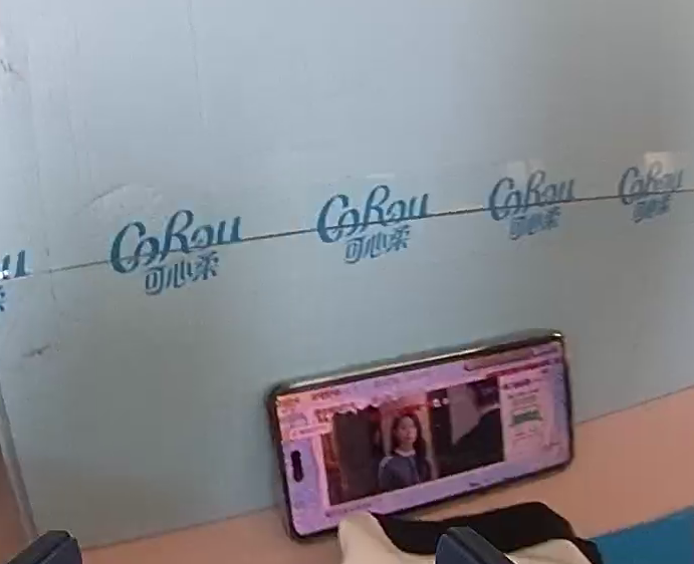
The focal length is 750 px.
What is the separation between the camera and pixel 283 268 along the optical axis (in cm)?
30.2

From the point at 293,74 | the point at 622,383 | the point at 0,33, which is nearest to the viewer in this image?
the point at 0,33

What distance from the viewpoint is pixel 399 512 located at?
13.14 inches

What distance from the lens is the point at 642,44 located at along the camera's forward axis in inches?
13.77

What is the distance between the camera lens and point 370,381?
0.327 meters

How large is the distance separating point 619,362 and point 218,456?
9.29 inches

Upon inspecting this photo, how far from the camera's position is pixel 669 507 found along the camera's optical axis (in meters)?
0.336

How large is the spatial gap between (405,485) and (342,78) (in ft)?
0.593

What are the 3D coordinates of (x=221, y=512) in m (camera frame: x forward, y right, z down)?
(0.326, -0.056, 0.105)

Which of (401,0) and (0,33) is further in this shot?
(401,0)

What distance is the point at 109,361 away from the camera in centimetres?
28.2

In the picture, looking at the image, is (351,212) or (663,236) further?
(663,236)

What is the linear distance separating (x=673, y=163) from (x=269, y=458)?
26.6cm

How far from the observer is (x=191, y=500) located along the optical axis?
1.043 feet

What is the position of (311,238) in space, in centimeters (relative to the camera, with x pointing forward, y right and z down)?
(30.4, -1.4, -1.8)

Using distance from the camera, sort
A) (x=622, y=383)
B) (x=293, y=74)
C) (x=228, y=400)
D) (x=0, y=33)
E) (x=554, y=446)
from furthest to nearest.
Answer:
(x=622, y=383) → (x=554, y=446) → (x=228, y=400) → (x=293, y=74) → (x=0, y=33)

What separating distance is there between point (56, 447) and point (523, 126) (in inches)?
9.72

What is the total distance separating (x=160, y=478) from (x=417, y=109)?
0.626ft

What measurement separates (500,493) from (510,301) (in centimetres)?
9.4

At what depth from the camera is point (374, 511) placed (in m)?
0.329

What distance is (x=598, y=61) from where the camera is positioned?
13.41 inches

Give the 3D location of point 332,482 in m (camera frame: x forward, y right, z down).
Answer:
(0.322, -0.005, 0.088)

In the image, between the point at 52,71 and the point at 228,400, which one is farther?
the point at 228,400
